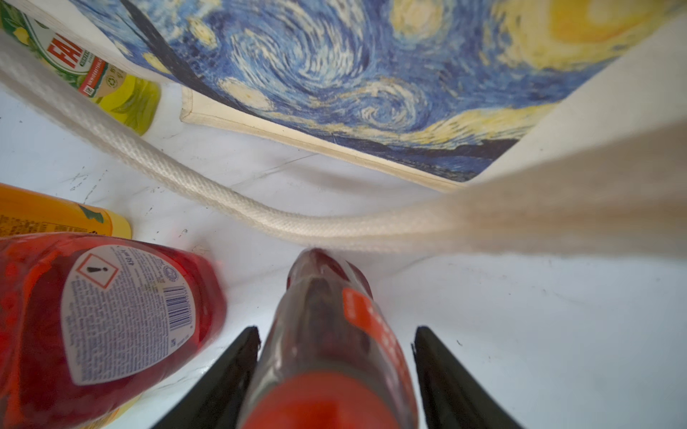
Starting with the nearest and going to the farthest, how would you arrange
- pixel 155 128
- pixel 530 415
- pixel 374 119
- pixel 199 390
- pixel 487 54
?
pixel 199 390, pixel 487 54, pixel 374 119, pixel 530 415, pixel 155 128

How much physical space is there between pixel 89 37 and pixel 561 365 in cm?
40.3

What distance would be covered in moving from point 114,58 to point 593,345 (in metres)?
0.426

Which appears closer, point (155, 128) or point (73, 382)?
point (73, 382)

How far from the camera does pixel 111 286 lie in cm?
13.2

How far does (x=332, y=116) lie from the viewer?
0.137 metres

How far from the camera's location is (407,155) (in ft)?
0.523

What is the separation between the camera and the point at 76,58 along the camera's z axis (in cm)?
20.5

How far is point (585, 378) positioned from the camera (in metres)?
0.192

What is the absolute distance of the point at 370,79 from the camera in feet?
0.356

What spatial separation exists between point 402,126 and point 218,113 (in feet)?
0.717

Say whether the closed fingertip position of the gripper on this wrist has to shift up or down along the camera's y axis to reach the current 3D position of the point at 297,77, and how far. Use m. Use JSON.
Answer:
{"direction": "up", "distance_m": 0.108}

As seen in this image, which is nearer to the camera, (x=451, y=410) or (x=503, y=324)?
(x=451, y=410)

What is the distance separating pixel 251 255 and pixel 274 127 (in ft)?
0.411

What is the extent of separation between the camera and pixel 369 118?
131 mm

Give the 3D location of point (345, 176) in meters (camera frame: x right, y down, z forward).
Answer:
(0.010, -0.028, 0.244)

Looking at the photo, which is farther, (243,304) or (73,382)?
(243,304)

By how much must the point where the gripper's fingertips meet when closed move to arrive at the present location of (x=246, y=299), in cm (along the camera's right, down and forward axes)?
(-8.3, 3.0, 12.8)

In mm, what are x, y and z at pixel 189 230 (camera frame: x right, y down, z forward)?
(-147, 24, 242)

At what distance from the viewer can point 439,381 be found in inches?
2.95

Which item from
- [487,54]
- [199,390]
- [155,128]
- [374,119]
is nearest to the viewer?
[199,390]

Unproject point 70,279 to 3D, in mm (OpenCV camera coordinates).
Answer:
(-128, 33, 116)

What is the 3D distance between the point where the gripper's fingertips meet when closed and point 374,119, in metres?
0.103

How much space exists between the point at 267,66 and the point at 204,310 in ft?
0.586

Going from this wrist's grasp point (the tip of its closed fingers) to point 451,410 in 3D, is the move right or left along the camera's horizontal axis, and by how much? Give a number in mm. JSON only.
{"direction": "right", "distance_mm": 34}

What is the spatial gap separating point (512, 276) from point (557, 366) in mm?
69

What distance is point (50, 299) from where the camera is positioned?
105 millimetres
